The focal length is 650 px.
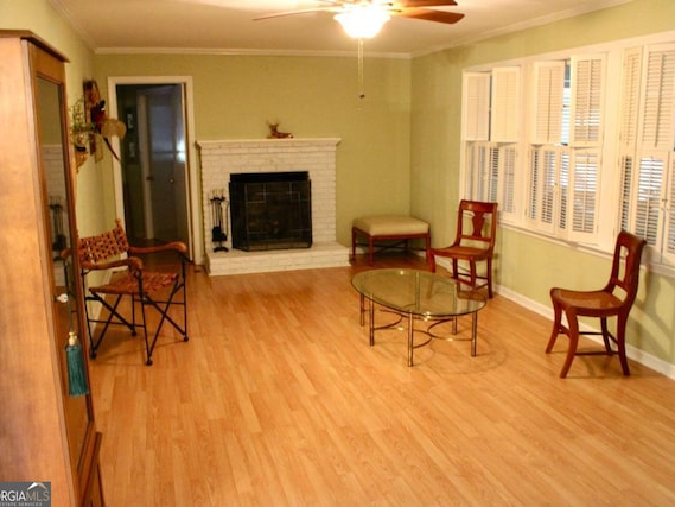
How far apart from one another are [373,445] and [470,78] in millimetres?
3998

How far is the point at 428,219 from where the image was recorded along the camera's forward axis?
7396 millimetres

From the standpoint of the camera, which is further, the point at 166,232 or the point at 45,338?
the point at 166,232

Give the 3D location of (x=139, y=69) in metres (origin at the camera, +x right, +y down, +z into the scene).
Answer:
(-2.09, -1.94, 6.87)

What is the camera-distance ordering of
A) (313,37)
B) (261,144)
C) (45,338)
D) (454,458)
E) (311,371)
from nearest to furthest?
(45,338) → (454,458) → (311,371) → (313,37) → (261,144)

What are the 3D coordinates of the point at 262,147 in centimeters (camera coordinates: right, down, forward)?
(-84, -119, 727)

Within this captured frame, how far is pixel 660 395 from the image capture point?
376cm

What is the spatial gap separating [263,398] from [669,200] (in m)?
2.76

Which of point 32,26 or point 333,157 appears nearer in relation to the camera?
point 32,26

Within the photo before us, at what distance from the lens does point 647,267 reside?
414 cm

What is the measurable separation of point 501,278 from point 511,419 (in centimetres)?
262

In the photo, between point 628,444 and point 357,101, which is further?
point 357,101

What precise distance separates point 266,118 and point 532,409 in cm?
479

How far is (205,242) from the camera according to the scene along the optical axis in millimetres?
7304

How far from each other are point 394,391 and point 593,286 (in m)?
1.82

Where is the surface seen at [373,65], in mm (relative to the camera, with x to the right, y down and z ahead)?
(418, -2198, 7558)

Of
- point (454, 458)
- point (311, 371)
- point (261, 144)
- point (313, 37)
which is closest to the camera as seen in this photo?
point (454, 458)

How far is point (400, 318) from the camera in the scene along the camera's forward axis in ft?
17.1

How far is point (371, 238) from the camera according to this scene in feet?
23.3

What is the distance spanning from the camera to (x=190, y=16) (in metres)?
4.78

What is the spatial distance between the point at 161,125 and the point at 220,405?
5216 millimetres

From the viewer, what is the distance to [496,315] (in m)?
5.35

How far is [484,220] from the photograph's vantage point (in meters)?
6.04
